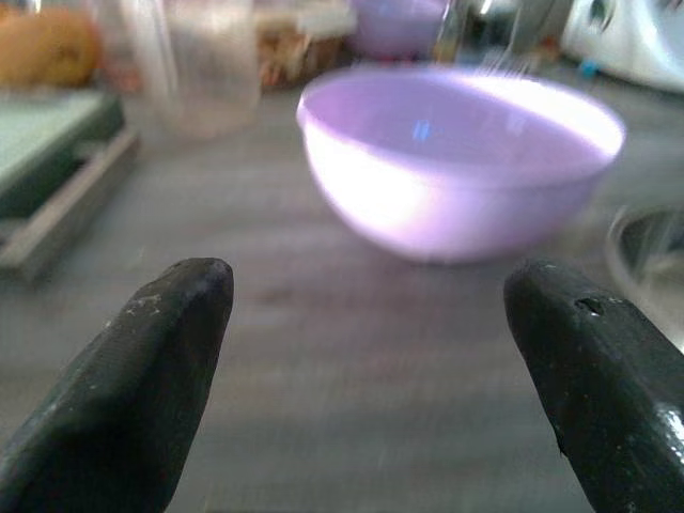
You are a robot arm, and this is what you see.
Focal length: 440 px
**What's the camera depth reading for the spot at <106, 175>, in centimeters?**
about 23.4cm

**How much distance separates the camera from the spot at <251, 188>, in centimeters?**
about 24.0cm

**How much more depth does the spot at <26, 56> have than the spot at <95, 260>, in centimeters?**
about 14.8cm

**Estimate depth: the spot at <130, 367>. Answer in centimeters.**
about 6.0cm

